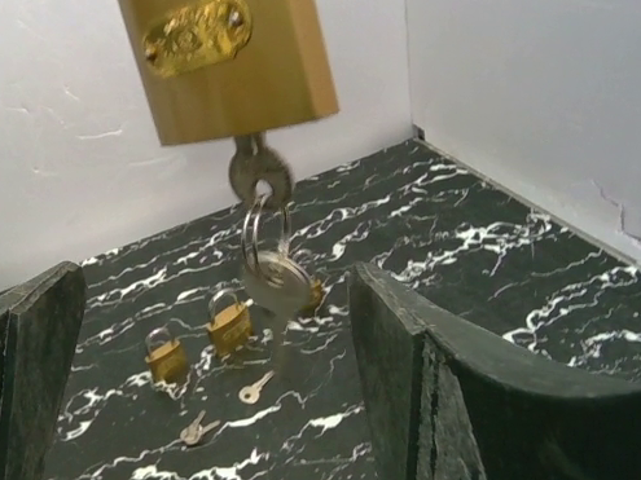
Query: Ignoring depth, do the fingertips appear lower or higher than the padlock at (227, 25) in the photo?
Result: Lower
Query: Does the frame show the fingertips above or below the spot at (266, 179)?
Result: Below
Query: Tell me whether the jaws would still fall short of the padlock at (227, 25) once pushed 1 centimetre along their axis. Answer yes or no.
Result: Yes
